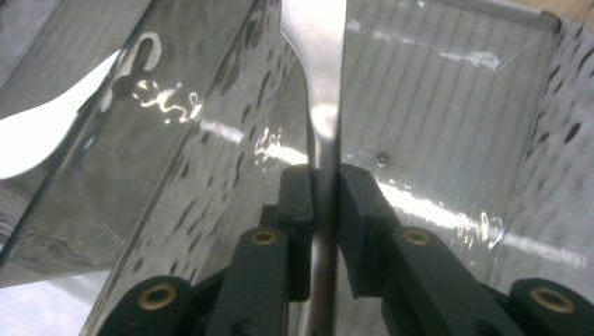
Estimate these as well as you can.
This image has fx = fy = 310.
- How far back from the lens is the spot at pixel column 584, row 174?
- Approximately 12.5 centimetres.
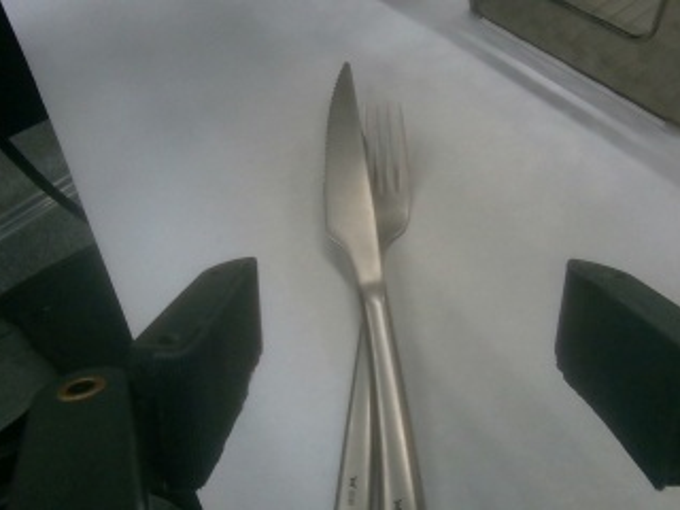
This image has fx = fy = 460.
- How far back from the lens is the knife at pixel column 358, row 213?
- Approximately 19.0 centimetres.
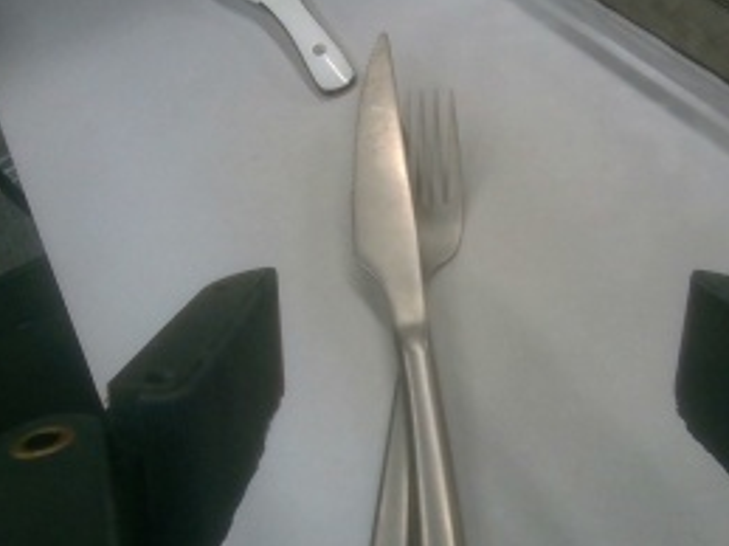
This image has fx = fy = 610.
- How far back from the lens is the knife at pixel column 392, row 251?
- Approximately 19.2 centimetres.
